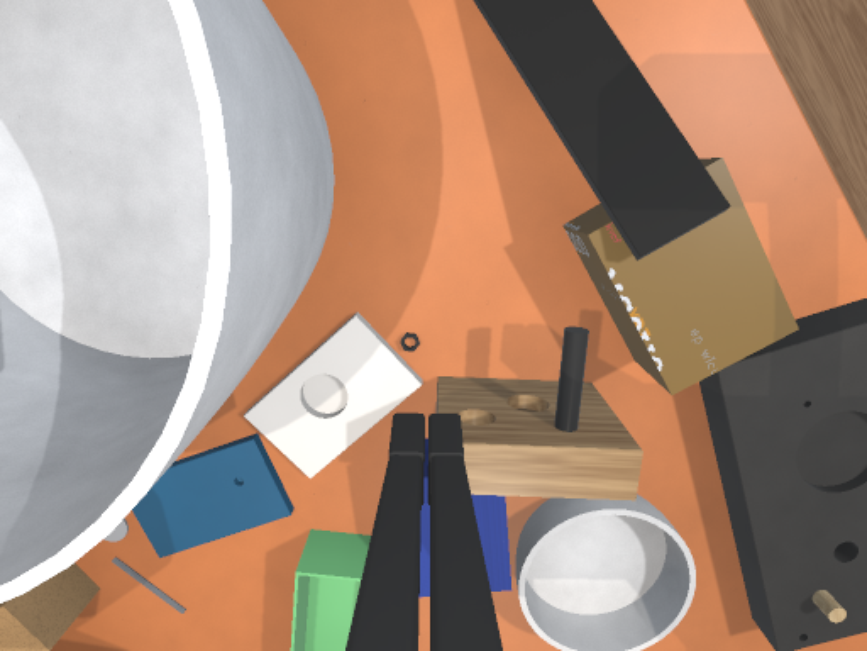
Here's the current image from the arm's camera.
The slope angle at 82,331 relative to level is 1 deg.
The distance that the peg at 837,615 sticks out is 0.014 metres.
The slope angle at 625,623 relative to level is 84 deg.
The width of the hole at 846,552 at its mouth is 0.014 metres.
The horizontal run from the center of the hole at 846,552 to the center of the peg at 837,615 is 0.032 metres.
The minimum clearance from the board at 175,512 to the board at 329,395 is 0.007 metres.
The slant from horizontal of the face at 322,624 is 0 deg.
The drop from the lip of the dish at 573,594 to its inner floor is 0.028 metres.
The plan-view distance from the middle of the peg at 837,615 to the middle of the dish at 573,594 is 0.128 metres.
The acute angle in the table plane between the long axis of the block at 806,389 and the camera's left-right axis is 71 deg.
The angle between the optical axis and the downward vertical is 15 deg.
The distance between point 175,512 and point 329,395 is 0.123 metres.
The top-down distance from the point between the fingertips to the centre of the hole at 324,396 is 0.081 metres.
